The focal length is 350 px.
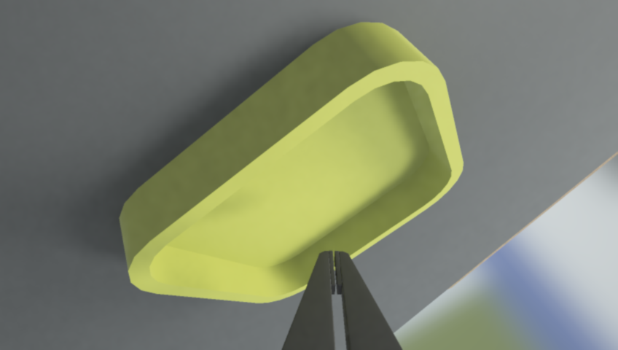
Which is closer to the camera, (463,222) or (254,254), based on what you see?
(254,254)

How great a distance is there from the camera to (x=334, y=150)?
0.451 feet

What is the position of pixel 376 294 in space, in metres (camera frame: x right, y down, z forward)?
(0.072, 0.127, 0.378)

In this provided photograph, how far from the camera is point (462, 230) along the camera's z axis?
1.092 feet

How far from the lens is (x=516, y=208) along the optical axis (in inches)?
14.24

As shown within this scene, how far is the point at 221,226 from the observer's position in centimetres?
14.3

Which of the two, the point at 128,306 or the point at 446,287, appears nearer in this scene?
the point at 128,306

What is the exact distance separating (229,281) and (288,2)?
0.118m

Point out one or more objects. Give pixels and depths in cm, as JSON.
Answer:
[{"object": "tray", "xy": [310, 184], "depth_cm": 14.8}]

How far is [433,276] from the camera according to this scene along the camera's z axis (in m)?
0.447

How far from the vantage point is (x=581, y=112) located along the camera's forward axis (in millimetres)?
233

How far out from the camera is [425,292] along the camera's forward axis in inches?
20.06

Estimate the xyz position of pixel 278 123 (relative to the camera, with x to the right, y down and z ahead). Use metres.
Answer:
(-0.008, -0.014, 0.095)

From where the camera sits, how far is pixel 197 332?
9.11 inches

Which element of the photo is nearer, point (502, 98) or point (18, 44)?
point (18, 44)

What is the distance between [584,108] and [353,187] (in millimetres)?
177

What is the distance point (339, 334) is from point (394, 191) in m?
0.340

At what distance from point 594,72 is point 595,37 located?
3.7cm
